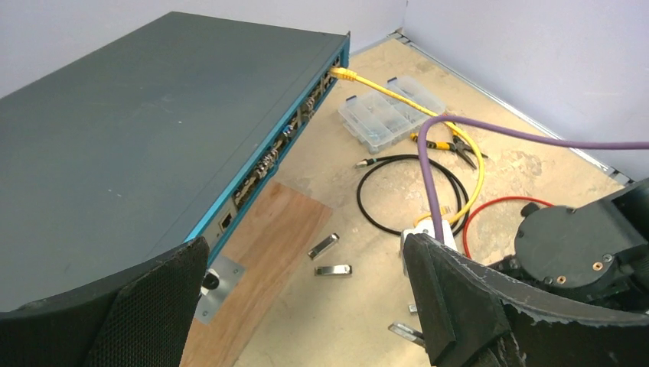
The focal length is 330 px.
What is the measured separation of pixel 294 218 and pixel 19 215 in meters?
0.393

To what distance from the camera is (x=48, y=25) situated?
1.616ft

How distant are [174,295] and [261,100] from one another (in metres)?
0.253

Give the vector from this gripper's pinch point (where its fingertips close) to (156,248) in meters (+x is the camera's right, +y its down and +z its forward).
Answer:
(-0.104, 0.016, 0.063)

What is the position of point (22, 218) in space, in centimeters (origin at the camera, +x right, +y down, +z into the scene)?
(-21.4, 2.2, 22.7)

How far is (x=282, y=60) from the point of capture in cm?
38.7

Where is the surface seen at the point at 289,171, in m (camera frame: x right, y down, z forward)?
(-0.080, -0.029, 0.662)

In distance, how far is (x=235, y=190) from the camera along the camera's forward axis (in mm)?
260

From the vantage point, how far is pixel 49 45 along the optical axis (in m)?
0.507

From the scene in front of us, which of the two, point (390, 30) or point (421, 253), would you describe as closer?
point (421, 253)

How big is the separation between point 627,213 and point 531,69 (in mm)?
608

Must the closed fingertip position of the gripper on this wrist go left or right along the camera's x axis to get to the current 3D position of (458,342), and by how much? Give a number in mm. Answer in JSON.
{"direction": "right", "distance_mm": 46}

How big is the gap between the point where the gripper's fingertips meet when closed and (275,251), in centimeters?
41.9

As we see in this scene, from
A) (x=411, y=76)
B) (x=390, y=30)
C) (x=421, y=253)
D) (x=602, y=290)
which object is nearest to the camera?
(x=421, y=253)

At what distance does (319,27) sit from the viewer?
80.3 centimetres

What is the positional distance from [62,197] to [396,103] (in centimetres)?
61.8

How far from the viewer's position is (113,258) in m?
0.206

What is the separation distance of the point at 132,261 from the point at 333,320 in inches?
14.08

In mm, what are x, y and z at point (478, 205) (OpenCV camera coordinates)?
(280, 36, 614)

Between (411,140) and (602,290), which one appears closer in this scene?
(602,290)

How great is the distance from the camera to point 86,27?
52.1cm

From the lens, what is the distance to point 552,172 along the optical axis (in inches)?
25.98

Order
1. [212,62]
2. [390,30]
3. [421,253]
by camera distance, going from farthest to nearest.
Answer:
[390,30]
[212,62]
[421,253]

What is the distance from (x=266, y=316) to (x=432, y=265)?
44.1cm

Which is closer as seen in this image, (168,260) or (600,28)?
(168,260)

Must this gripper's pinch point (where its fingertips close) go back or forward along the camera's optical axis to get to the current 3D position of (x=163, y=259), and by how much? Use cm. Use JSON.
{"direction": "back", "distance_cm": 4.1}

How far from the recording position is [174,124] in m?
0.302
